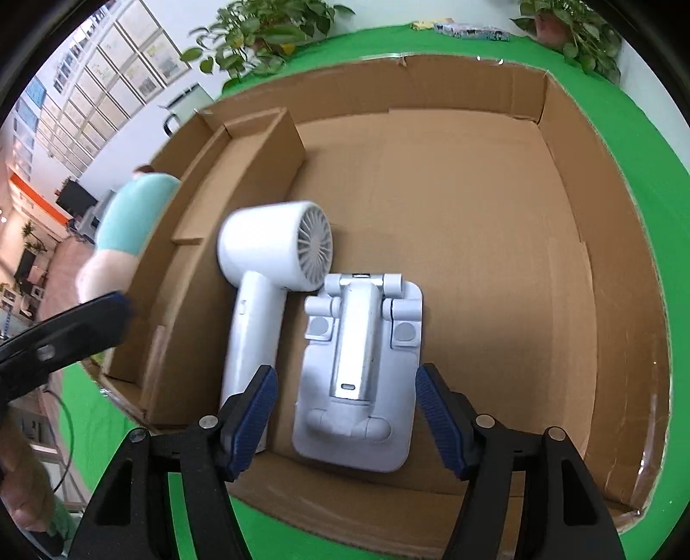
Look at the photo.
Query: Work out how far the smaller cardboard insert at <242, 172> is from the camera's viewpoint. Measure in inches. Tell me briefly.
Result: The z-distance from the camera to the smaller cardboard insert at <242, 172> is 6.2 in.
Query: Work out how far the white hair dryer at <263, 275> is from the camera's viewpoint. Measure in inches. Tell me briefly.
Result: The z-distance from the camera to the white hair dryer at <263, 275> is 5.5 in.
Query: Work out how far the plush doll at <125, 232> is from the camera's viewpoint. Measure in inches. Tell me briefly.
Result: The z-distance from the camera to the plush doll at <125, 232> is 5.9 in.
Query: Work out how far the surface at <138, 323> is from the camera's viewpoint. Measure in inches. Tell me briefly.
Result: The z-distance from the camera to the surface at <138, 323> is 6.0 in.
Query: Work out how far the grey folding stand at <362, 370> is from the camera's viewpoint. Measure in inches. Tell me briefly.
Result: The z-distance from the camera to the grey folding stand at <362, 370> is 4.7 in.
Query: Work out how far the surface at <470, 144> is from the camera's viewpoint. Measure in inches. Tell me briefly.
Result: The z-distance from the camera to the surface at <470, 144> is 7.4 in.
